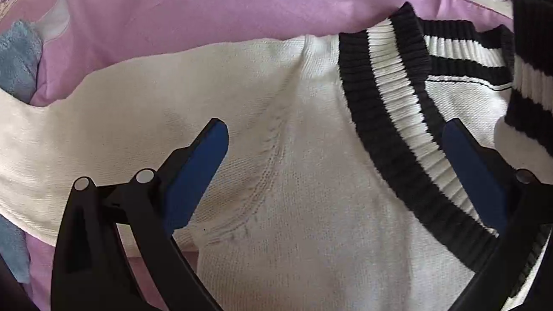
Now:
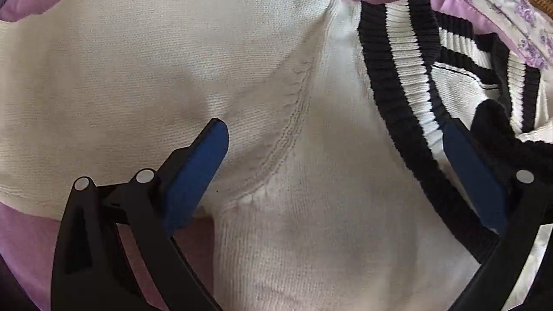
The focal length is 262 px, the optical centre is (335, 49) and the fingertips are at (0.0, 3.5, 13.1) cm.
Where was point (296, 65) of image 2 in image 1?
[275, 112]
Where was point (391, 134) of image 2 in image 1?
[376, 165]
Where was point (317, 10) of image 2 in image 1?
[293, 54]
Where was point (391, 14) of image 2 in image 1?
[373, 38]
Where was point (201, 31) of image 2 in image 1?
[188, 94]
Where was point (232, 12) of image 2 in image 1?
[214, 72]
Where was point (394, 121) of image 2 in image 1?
[379, 150]
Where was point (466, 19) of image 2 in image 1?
[464, 20]
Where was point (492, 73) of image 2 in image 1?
[506, 70]
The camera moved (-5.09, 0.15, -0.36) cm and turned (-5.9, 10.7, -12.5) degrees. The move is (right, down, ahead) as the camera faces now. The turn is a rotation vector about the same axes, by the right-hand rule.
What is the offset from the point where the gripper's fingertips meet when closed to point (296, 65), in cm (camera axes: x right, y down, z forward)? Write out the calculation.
Same point in image 1: (275, 112)
Lens distortion: small
With the camera's turn undone = (275, 112) rotated by (5.9, -10.7, 12.5) degrees = (212, 67)
Shift in x = 212 − 296 = -84 px
Pixels from centre = 212 − 335 = -123 px
Depth = (focal length × move right − pixels from centre × move ahead) / shift = (262 × (-5.09) − (-123) × (-0.36)) / (-84) = (-1333.58 − 44.28) / (-84) = -1377.86 / (-84) = 16.4 cm
Right of the camera = (x − centre x) × depth / focal length = (296 − 335) × 16.4 / 262 = -2.4 cm
Down from the camera = (y − centre y) × depth / focal length = (65 − 49) × 16.4 / 262 = 1.0 cm
From the fingertips = (right, down, depth) − fingertips = (-2.4, 1.0, 16.4) − (0.0, 3.5, 13.1) = (-2.4, -2.5, 3.3) cm
Between the fingers? no
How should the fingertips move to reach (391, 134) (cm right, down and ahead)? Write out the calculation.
Same point in image 1: (376, 165)
Lens distortion: small
With the camera's turn undone = (376, 165) rotated by (5.9, -10.7, 12.5) degrees = (304, 134)
Shift in x = 304 − 391 = -87 px
Pixels from centre = 304 − 335 = -31 px
Depth = (focal length × move right − pixels from centre × move ahead) / shift = (262 × (-5.09) − (-31) × (-0.36)) / (-87) = (-1333.58 − 11.16) / (-87) = -1344.74 / (-87) = 15.5 cm
Right of the camera ≈ 3.5 cm
Down from the camera ≈ 5.3 cm
From the fingertips = (right, down, depth) − fingertips = (3.5, 5.3, 15.5) − (0.0, 3.5, 13.1) = (3.5, 1.8, 2.4) cm
Between the fingers? no
